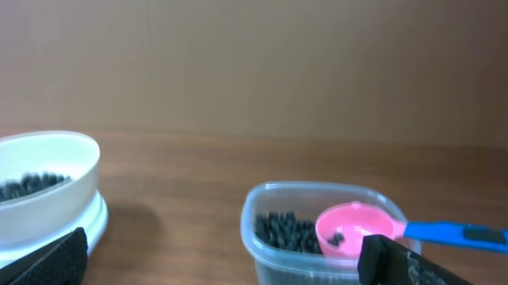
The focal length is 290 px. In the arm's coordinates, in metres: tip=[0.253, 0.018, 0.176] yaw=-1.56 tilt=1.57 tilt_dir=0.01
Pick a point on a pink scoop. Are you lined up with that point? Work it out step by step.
Pink scoop: pixel (357, 219)
Going straight down, the gripper lands: below the picture
Gap right in the picture: about 0.140 m
Gap up in the picture: about 0.178 m
Picture right, in the arm's axes = (cos(yaw), sin(yaw)) = (cos(-1.56), sin(-1.56)) = (0.011, -1.000)
Picture up, in the arm's axes = (-sin(yaw), cos(yaw)) = (1.000, 0.011)
Move = gap right * picture right + gap up * picture up = 0.140 * (0.011, -1.000) + 0.178 * (1.000, 0.011) = (0.180, -0.138) m
Goal = tip + move = (0.253, 0.018) + (0.180, -0.138) = (0.433, -0.120) m
Distance to move = sqrt(0.180^2 + (-0.138)^2) = 0.227 m
Lined up (within 0.02 m)? 0.227 >= 0.02, so no
